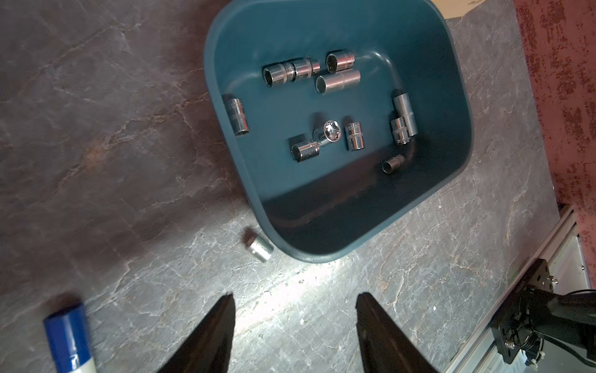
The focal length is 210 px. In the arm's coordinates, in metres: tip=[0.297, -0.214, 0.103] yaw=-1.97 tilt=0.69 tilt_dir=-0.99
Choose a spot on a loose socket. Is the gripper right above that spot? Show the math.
Loose socket: pixel (261, 248)
Where the gripper would land: (250, 256)
Gap right in the image ≈ 0.006 m
Gap up in the image ≈ 0.009 m
Image right, in the arm's axes = (cos(yaw), sin(yaw)) = (cos(-1.97), sin(-1.97)) = (-0.389, -0.921)
Image up, in the arm's axes = (-sin(yaw), cos(yaw)) = (0.921, -0.389)
Move = gap right × image right + gap up × image up = 0.006 × (-0.389, -0.921) + 0.009 × (0.921, -0.389) = (0.006, -0.009) m
Goal = tip + move = (0.297, -0.214) + (0.006, -0.009) = (0.303, -0.223) m
Length of the move = √(0.006² + (-0.009)²) = 0.011 m
Lined up (within 0.02 m)? 0.011 < 0.02, so yes
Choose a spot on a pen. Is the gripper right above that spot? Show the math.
Pen: pixel (66, 338)
Where the gripper would land: (250, 256)
Gap right in the image ≈ -0.110 m
Gap up in the image ≈ -0.031 m
Image right, in the arm's axes = (cos(yaw), sin(yaw)) = (cos(-1.97), sin(-1.97)) = (-0.389, -0.921)
Image up, in the arm's axes = (-sin(yaw), cos(yaw)) = (0.921, -0.389)
Move = gap right × image right + gap up × image up = -0.110 × (-0.389, -0.921) + (-0.031) × (0.921, -0.389) = (0.014, 0.113) m
Goal = tip + move = (0.297, -0.214) + (0.014, 0.113) = (0.311, -0.101) m
Length of the move = √(0.014² + 0.113²) = 0.114 m
Lined up (within 0.02 m)? 0.114 ≥ 0.02, so no
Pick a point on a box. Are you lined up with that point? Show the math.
Box: pixel (441, 96)
Where the gripper would land: (250, 256)
Gap right in the image ≈ 0.204 m
Gap up in the image ≈ 0.155 m
Image right, in the arm's axes = (cos(yaw), sin(yaw)) = (cos(-1.97), sin(-1.97)) = (-0.389, -0.921)
Image up, in the arm's axes = (-sin(yaw), cos(yaw)) = (0.921, -0.389)
Move = gap right × image right + gap up × image up = 0.204 × (-0.389, -0.921) + 0.155 × (0.921, -0.389) = (0.063, -0.248) m
Goal = tip + move = (0.297, -0.214) + (0.063, -0.248) = (0.360, -0.462) m
Length of the move = √(0.063² + (-0.248)²) = 0.256 m
Lined up (within 0.02 m)? 0.256 ≥ 0.02, so no
